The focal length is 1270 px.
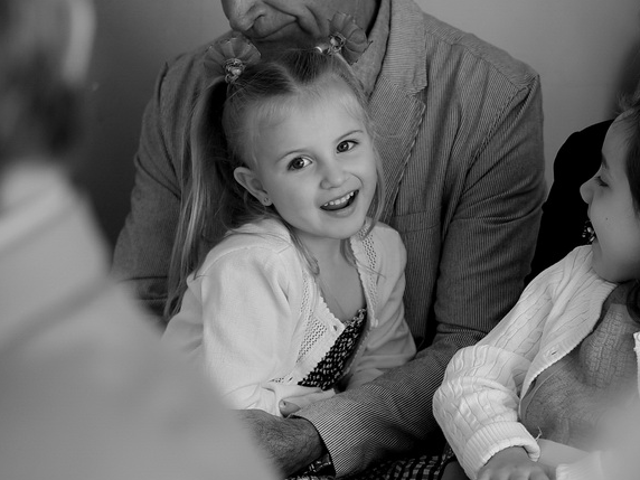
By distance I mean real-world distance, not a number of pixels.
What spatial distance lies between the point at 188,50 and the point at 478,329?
3.38 feet

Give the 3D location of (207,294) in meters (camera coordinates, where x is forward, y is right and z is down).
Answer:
(2.20, -0.19, 0.09)

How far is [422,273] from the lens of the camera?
245 centimetres

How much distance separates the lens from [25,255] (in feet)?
2.18

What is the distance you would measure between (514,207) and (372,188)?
12.9 inches

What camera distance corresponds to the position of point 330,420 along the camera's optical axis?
7.07 ft

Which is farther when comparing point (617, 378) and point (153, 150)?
point (153, 150)

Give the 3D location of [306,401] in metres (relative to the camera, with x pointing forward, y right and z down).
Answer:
(2.24, -0.02, 0.28)

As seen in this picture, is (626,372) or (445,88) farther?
(445,88)

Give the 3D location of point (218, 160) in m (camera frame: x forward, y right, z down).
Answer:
(2.34, -0.19, -0.15)

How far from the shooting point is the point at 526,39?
3.38m

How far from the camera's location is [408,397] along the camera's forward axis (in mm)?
2252

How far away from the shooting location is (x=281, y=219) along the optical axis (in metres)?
2.30

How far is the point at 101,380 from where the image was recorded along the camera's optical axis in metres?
0.67

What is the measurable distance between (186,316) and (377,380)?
1.18 feet

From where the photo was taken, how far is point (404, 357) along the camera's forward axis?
2.37 m

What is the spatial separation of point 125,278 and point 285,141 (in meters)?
0.58

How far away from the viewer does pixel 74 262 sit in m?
0.69

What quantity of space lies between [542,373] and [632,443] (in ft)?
4.73

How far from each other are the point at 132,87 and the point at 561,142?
1.20m

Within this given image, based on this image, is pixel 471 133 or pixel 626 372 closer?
pixel 626 372
